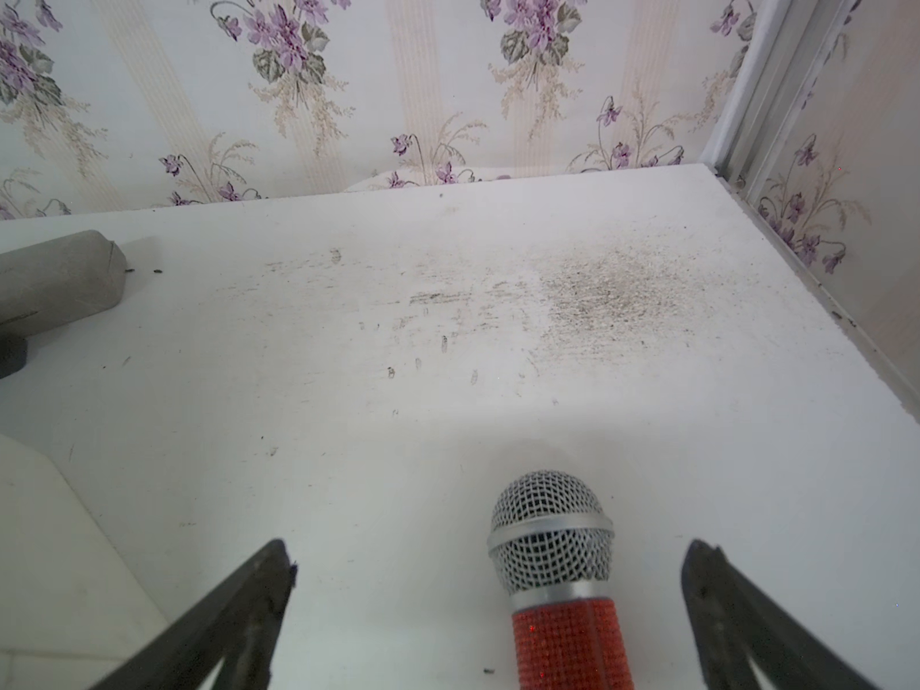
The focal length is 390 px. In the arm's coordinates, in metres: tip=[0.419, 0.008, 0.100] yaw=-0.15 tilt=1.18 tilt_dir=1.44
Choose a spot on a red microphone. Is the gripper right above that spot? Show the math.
Red microphone: pixel (571, 646)
Going straight down, the gripper lands at: (492, 623)
Offset right in the picture ≈ 0.028 m
Offset up in the picture ≈ -0.010 m
Picture right, in the arm's axes = (cos(yaw), sin(yaw)) = (cos(-0.15), sin(-0.15)) = (0.989, -0.149)
Picture up, in the arm's axes = (-sin(yaw), cos(yaw)) = (0.149, 0.989)
Move = offset right × picture right + offset up × picture up = 0.028 × (0.989, -0.149) + (-0.010) × (0.149, 0.989) = (0.026, -0.014) m
New position = tip + move = (0.419, 0.008) + (0.026, -0.014) = (0.445, -0.006) m
Distance to move = √(0.026² + (-0.014)²) = 0.030 m
Lined up (within 0.02 m)? 0.030 ≥ 0.02, so no
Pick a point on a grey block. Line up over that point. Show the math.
Grey block: pixel (25, 275)
Going straight down, the gripper lands at: (492, 623)
Offset right in the picture ≈ -0.328 m
Offset up in the picture ≈ 0.188 m
Picture right, in the arm's axes = (cos(yaw), sin(yaw)) = (cos(-0.15), sin(-0.15)) = (0.989, -0.149)
Picture up, in the arm's axes = (-sin(yaw), cos(yaw)) = (0.149, 0.989)
Move = offset right × picture right + offset up × picture up = -0.328 × (0.989, -0.149) + 0.188 × (0.149, 0.989) = (-0.296, 0.235) m
New position = tip + move = (0.419, 0.008) + (-0.296, 0.235) = (0.123, 0.243) m
Distance to move = √((-0.296)² + 0.235²) = 0.378 m
Lined up already (within 0.02 m)? 0.378 ≥ 0.02, so no
